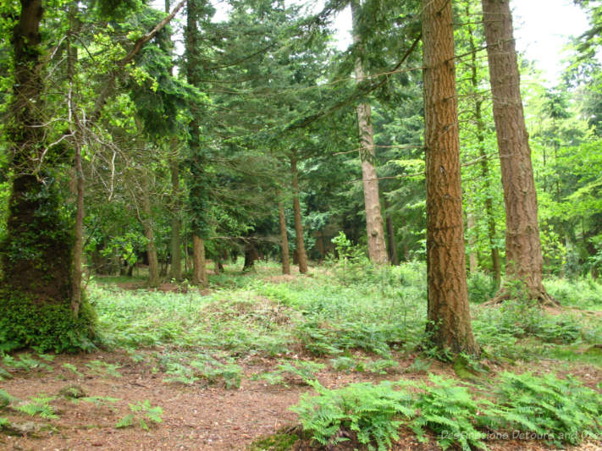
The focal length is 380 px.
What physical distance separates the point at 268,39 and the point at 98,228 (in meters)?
13.3

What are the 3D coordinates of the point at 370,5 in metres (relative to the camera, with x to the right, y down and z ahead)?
(1.29, -4.09, 7.11)

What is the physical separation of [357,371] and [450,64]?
4519 millimetres

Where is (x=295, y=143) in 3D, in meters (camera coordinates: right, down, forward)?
(-0.13, -1.76, 8.18)

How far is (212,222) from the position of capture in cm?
1429

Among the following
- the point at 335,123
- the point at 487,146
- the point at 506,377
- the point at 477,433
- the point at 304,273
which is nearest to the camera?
the point at 477,433

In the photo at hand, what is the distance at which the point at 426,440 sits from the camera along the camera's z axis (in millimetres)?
3098

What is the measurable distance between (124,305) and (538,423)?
8.73m

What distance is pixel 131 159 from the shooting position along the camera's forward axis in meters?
5.44

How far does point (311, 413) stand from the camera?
3.08 metres

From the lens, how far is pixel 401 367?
17.2ft

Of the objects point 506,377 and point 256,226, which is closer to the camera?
point 506,377

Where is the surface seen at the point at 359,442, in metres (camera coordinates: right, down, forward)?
(0.45, 1.68, 2.96)

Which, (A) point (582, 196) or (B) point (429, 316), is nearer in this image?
(B) point (429, 316)

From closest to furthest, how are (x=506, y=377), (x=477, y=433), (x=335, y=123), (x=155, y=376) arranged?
(x=477, y=433) < (x=506, y=377) < (x=155, y=376) < (x=335, y=123)

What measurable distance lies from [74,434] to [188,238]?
612 inches

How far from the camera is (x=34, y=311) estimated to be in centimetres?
511

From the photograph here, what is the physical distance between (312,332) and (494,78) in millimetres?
7087

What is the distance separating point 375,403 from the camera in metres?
3.04

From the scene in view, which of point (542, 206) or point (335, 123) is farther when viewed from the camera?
point (542, 206)

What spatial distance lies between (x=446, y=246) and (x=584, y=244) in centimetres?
2760

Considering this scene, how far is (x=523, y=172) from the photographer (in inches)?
339

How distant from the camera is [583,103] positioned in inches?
1019
